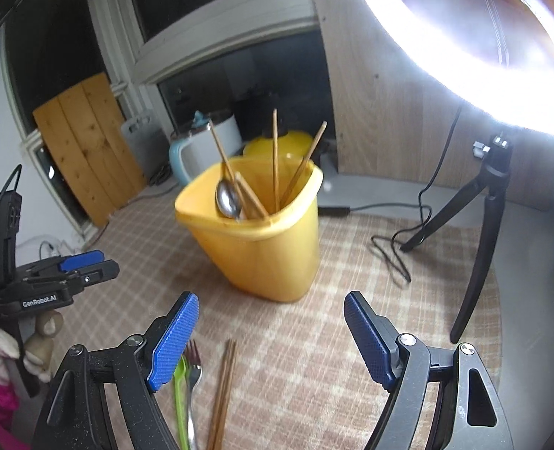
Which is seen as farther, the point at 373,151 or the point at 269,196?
the point at 373,151

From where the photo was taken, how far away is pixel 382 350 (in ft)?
0.22

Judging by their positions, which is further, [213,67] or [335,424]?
[213,67]

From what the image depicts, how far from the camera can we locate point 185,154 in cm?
46.4

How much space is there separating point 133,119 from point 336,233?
72.4 cm

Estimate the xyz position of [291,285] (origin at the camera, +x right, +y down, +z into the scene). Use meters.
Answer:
(0.016, 0.066, 0.241)

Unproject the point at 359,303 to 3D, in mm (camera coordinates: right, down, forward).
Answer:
(39, 36, 97)

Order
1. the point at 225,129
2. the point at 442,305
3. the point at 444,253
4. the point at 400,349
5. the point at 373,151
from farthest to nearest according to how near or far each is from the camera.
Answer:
the point at 225,129 > the point at 373,151 > the point at 444,253 > the point at 442,305 > the point at 400,349

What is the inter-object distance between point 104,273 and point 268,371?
19.5 cm

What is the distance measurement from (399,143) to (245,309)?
390 millimetres

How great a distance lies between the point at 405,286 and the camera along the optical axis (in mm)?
244

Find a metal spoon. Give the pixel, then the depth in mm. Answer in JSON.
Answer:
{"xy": [227, 200], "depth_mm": 281}

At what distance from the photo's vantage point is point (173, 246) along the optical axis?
40.1cm

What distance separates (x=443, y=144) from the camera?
1.053ft

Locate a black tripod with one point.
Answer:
[487,228]

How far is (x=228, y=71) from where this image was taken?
0.51m

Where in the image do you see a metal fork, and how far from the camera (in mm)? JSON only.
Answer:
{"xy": [193, 372], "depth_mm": 215}

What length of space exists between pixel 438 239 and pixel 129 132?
85.5cm

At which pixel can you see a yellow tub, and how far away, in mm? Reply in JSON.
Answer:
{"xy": [260, 246], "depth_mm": 188}

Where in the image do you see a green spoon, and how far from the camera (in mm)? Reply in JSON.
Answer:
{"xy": [179, 394], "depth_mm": 194}

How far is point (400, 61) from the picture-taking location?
27.3cm

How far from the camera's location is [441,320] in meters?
0.20
